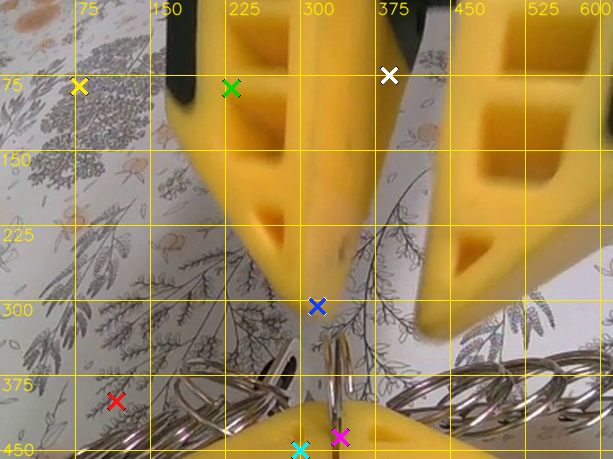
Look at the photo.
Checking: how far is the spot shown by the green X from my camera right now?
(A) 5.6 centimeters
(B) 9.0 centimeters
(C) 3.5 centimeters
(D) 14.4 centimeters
B
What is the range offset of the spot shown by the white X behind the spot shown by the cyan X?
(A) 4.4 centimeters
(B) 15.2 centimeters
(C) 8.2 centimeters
A
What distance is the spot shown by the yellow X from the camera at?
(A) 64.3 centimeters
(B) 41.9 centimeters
B
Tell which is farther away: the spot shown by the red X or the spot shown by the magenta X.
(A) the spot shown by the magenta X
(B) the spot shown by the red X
B
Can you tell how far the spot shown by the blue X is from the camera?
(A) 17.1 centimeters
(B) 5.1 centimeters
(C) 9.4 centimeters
C
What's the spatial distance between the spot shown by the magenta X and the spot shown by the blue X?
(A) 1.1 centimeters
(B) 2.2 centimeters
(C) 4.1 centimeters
B
